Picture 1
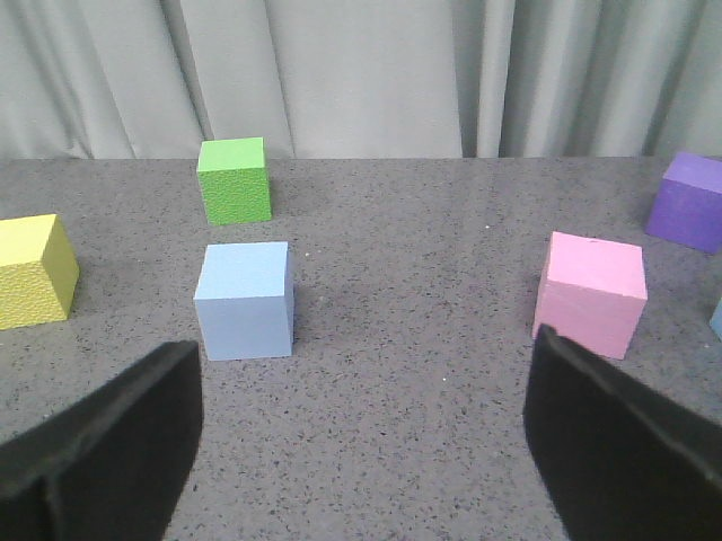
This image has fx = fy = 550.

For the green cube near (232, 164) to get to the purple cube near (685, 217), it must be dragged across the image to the right.
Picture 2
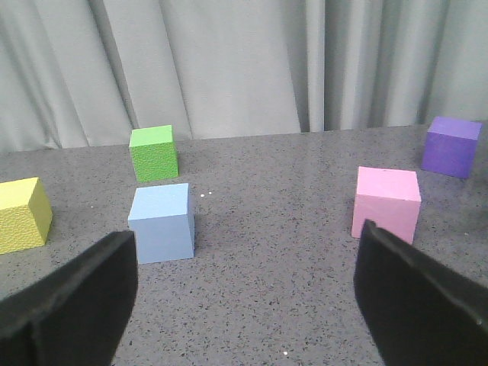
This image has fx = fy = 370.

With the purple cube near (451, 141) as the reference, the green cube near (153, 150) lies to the left in the picture.
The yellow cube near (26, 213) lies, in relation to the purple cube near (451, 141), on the left side of it in the image.
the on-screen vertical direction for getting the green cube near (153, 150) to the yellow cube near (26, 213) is down
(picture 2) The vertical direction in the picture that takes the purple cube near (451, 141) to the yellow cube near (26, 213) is down.
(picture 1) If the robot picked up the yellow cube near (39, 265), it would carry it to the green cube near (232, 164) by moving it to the right in the frame.
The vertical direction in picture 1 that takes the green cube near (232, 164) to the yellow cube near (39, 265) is down.
